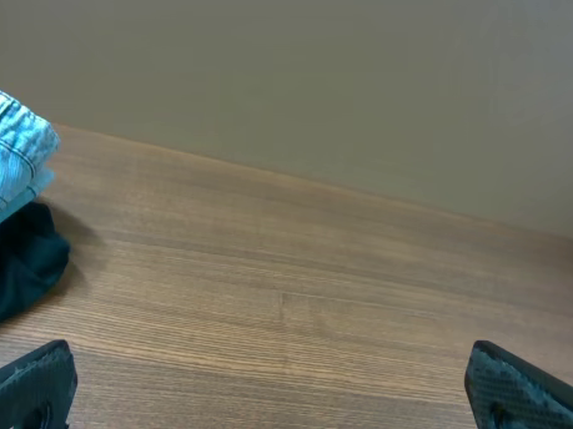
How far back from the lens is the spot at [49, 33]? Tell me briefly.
Somewhere near 504 mm.
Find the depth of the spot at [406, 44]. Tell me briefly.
About 538 mm.
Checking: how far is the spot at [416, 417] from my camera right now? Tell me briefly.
308 mm from the camera.
